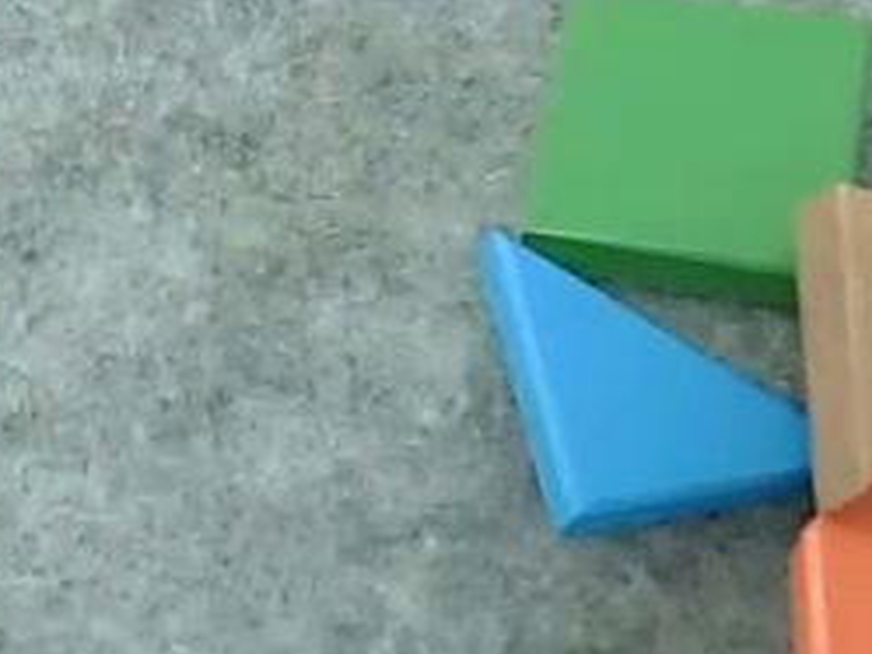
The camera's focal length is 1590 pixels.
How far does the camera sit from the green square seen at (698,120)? 16.9cm
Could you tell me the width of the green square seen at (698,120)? 3.3cm
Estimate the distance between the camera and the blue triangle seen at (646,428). 15.3cm
